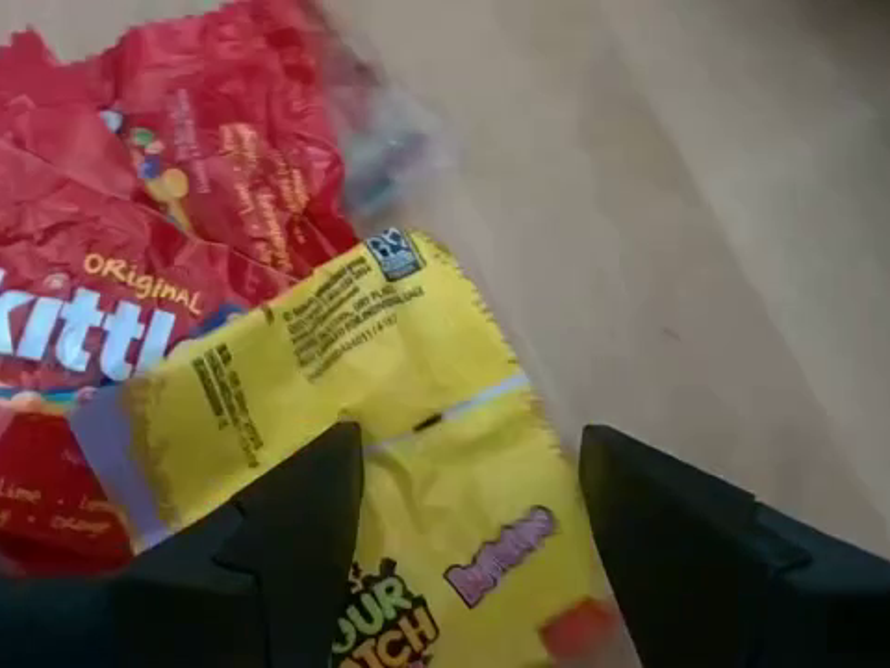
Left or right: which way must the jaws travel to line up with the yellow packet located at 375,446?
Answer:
left
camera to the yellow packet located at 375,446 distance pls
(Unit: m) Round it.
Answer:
0.10 meters
